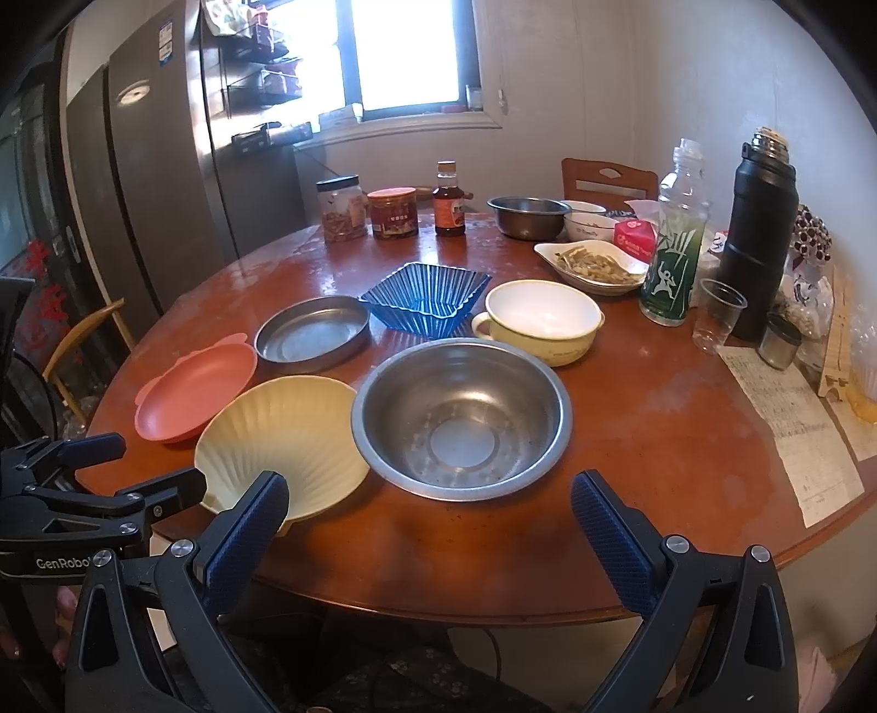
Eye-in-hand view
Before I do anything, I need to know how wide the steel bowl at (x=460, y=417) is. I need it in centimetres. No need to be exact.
about 14 cm
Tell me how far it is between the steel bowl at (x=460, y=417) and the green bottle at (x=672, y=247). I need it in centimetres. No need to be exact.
about 31 cm
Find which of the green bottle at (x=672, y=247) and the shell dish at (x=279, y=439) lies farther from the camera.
the green bottle
